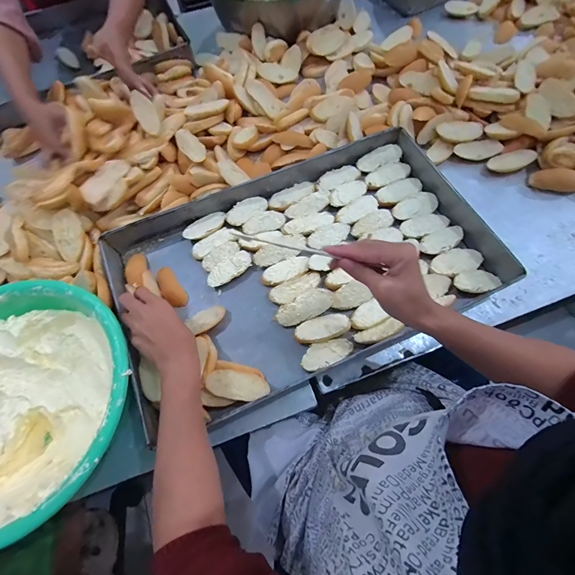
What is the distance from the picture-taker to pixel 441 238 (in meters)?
0.55

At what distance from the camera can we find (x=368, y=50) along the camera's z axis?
2.408ft

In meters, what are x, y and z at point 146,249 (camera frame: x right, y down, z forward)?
(-0.266, -0.072, 0.575)

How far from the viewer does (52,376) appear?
0.45m

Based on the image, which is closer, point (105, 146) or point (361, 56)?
point (105, 146)

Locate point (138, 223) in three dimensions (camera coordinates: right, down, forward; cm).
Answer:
(-26.0, -11.2, 53.2)

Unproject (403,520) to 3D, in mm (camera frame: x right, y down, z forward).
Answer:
(78, 158, 206)

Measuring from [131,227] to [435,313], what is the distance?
1.618 ft

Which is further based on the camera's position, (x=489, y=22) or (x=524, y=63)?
(x=489, y=22)

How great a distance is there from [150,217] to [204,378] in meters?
0.29

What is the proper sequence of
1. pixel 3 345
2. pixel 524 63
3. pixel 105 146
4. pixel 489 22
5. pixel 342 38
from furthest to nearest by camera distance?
pixel 489 22
pixel 342 38
pixel 524 63
pixel 105 146
pixel 3 345

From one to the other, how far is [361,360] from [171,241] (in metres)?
0.41

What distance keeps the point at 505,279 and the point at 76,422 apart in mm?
692

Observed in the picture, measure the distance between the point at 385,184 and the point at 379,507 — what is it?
537 millimetres

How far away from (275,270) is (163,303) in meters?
0.19

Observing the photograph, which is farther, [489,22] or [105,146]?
[489,22]

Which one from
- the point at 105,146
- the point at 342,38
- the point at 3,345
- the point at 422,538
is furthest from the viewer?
the point at 342,38

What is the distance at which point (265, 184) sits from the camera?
22.65 inches

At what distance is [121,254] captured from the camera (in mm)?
569

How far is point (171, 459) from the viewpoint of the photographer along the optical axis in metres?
0.32

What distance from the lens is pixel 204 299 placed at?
0.54m

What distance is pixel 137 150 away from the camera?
0.58 metres

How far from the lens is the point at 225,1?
0.71 metres
